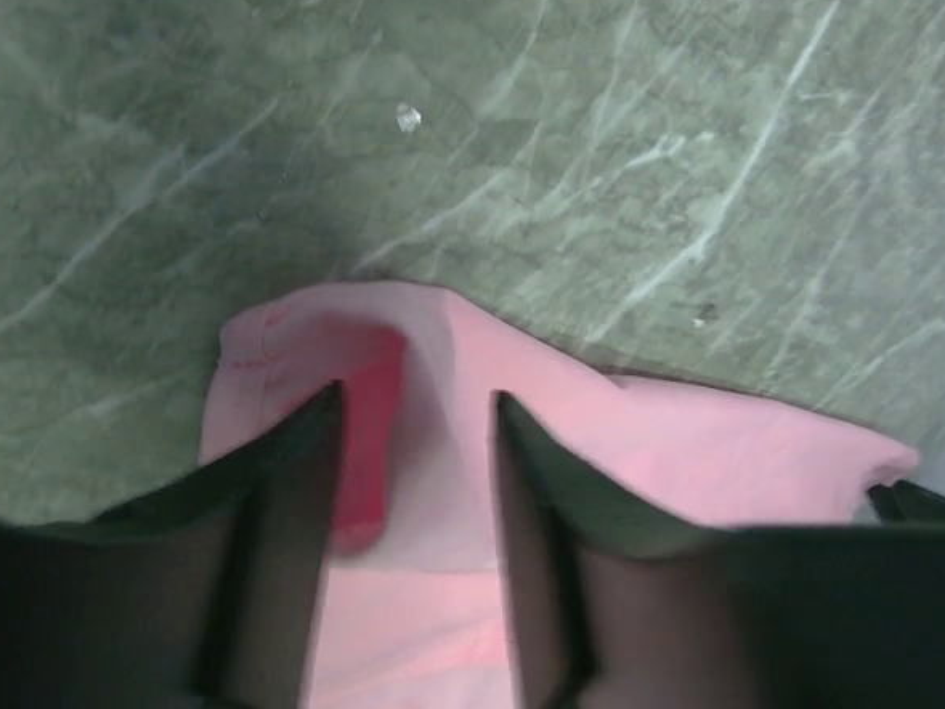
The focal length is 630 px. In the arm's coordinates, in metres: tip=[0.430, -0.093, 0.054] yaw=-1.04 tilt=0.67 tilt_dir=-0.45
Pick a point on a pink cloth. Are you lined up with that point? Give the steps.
Pink cloth: pixel (409, 636)
Spot straight below the gripper: (366, 351)
Gap right in the picture ≈ 0.017 m
Gap up in the picture ≈ -0.156 m
Picture right, in the arm's axes = (cos(yaw), sin(yaw)) = (cos(-1.04), sin(-1.04)) = (0.506, -0.862)
Picture up, in the arm's axes = (-sin(yaw), cos(yaw)) = (0.862, 0.506)
Move = gap right · picture right + gap up · picture up = 0.017 · (0.506, -0.862) + (-0.156) · (0.862, 0.506) = (-0.126, -0.094) m
Goal = tip + move = (0.430, -0.093) + (-0.126, -0.094) = (0.304, -0.187) m
Length of the move = √((-0.126)² + (-0.094)²) = 0.157 m
Lined up (within 0.02 m)? 0.157 ≥ 0.02, so no
